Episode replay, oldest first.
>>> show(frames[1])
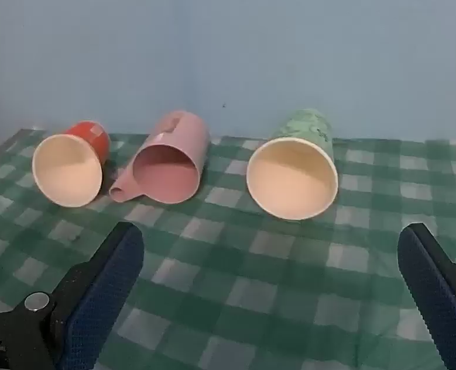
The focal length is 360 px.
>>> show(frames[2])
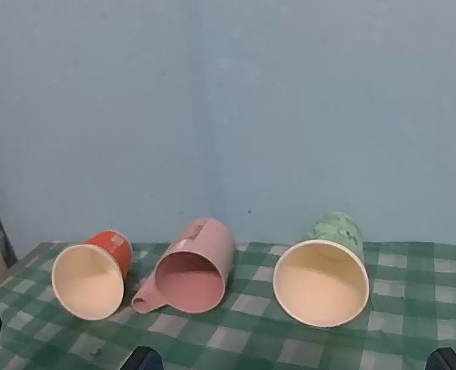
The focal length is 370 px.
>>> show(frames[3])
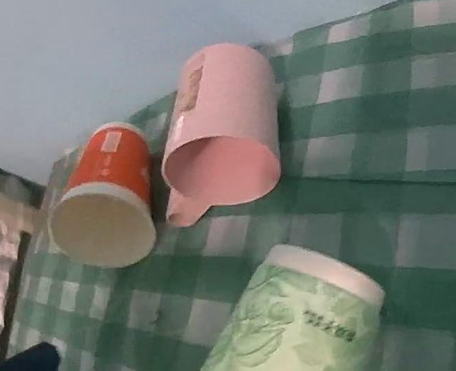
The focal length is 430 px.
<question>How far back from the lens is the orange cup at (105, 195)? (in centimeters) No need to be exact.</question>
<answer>30</answer>
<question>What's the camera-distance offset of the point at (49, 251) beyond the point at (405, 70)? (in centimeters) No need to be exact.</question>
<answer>23</answer>
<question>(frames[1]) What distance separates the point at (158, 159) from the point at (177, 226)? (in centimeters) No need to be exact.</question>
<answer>9</answer>
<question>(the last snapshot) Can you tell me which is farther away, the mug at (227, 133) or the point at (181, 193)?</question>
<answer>point at (181, 193)</answer>
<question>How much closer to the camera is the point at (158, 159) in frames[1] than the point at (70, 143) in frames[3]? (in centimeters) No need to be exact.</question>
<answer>16</answer>
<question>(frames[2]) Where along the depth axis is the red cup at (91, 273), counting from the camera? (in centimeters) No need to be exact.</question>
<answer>41</answer>
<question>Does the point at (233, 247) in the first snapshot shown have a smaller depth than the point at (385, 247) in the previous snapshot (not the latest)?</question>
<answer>yes</answer>
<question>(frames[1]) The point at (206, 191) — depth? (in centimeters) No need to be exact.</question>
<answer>41</answer>
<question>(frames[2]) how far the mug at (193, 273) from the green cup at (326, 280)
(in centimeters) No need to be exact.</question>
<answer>15</answer>
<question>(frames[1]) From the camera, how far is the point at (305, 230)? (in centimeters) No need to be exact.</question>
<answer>34</answer>
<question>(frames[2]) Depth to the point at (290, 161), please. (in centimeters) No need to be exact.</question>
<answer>45</answer>
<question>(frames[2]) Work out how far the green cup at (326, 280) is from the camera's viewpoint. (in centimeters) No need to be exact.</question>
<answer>35</answer>
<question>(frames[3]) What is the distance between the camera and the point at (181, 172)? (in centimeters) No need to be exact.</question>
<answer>29</answer>
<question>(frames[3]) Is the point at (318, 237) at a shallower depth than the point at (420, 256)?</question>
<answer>no</answer>
